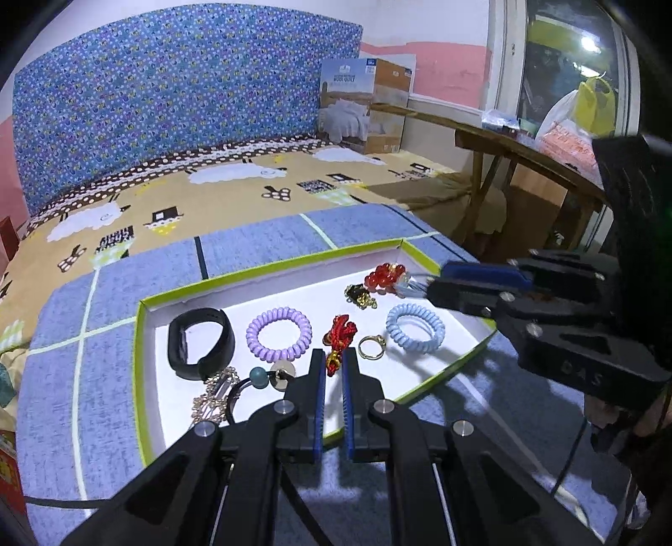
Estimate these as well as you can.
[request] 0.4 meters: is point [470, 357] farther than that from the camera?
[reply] No
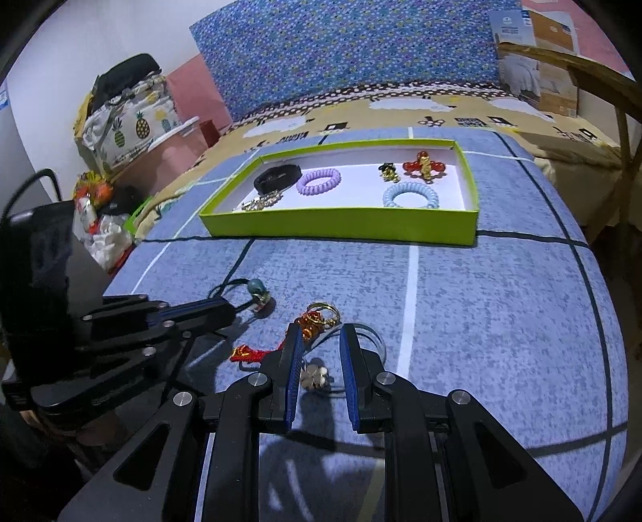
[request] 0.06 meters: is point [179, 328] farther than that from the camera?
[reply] Yes
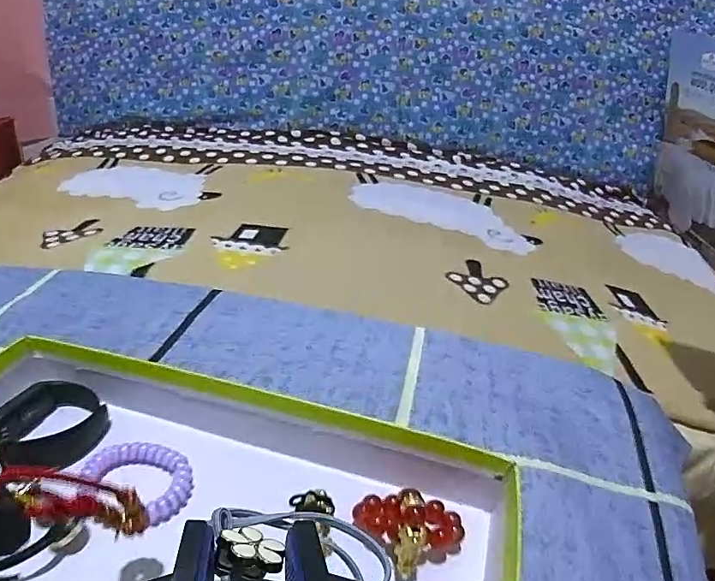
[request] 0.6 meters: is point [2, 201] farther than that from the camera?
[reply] Yes
